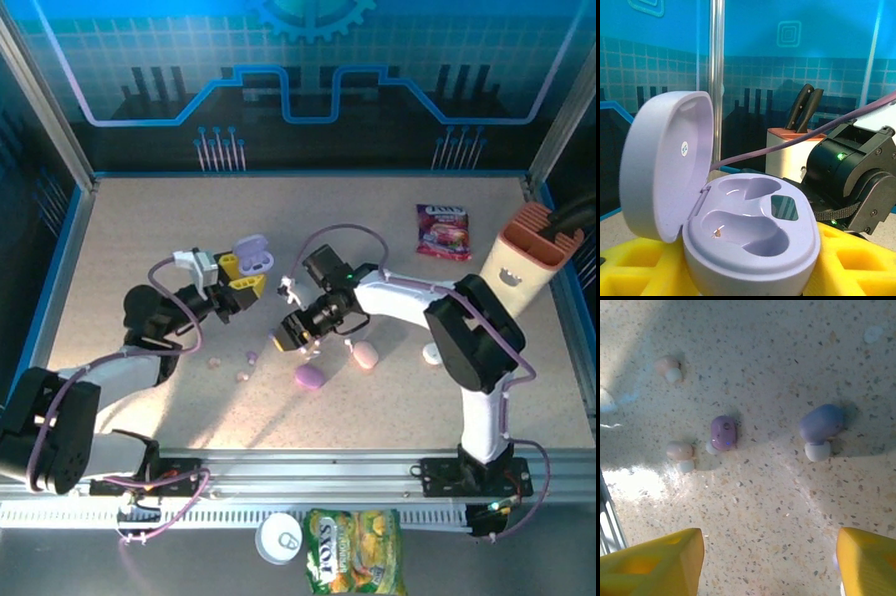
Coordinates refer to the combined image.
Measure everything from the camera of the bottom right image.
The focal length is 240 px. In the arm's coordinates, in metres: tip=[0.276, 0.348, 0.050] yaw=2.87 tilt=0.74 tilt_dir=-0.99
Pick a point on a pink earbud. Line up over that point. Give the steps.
Pink earbud: pixel (680, 450)
Spot straight below the gripper: (812, 516)
Offset right in the image ≈ -0.098 m
Offset up in the image ≈ 0.035 m
Image right, in the arm's axes = (cos(yaw), sin(yaw)) = (cos(2.87), sin(2.87)) = (-0.963, 0.268)
Image up, in the arm's axes = (-sin(yaw), cos(yaw)) = (-0.268, -0.963)
Move = offset right × image right + offset up × image up = -0.098 × (-0.963, 0.268) + 0.035 × (-0.268, -0.963) = (0.085, -0.060) m
Target = tip + move = (0.276, 0.348) + (0.085, -0.060) = (0.361, 0.288) m
Length of the move = √(0.085² + (-0.060)²) = 0.104 m
Lined up before the move (within 0.02 m)? 0.104 ≥ 0.02, so no
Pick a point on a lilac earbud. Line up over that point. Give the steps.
Lilac earbud: pixel (822, 423)
Spot straight below the gripper: (812, 516)
Offset right in the image ≈ 0.012 m
Offset up in the image ≈ 0.047 m
Image right, in the arm's axes = (cos(yaw), sin(yaw)) = (cos(2.87), sin(2.87)) = (-0.963, 0.268)
Image up, in the arm's axes = (-sin(yaw), cos(yaw)) = (-0.268, -0.963)
Move = offset right × image right + offset up × image up = 0.012 × (-0.963, 0.268) + 0.047 × (-0.268, -0.963) = (-0.024, -0.042) m
Target = tip + move = (0.276, 0.348) + (-0.024, -0.042) = (0.252, 0.306) m
Length of the move = √((-0.024)² + (-0.042)²) = 0.048 m
Lined up before the move (within 0.02 m)? 0.048 ≥ 0.02, so no
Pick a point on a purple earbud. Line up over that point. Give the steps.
Purple earbud: pixel (724, 432)
Spot straight below the gripper: (812, 516)
Offset right in the image ≈ -0.051 m
Offset up in the image ≈ 0.046 m
Image right, in the arm's axes = (cos(yaw), sin(yaw)) = (cos(2.87), sin(2.87)) = (-0.963, 0.268)
Image up, in the arm's axes = (-sin(yaw), cos(yaw)) = (-0.268, -0.963)
Move = offset right × image right + offset up × image up = -0.051 × (-0.963, 0.268) + 0.046 × (-0.268, -0.963) = (0.037, -0.058) m
Target = tip + move = (0.276, 0.348) + (0.037, -0.058) = (0.313, 0.290) m
Length of the move = √(0.037² + (-0.058)²) = 0.069 m
Lined up before the move (within 0.02 m)? 0.069 ≥ 0.02, so no
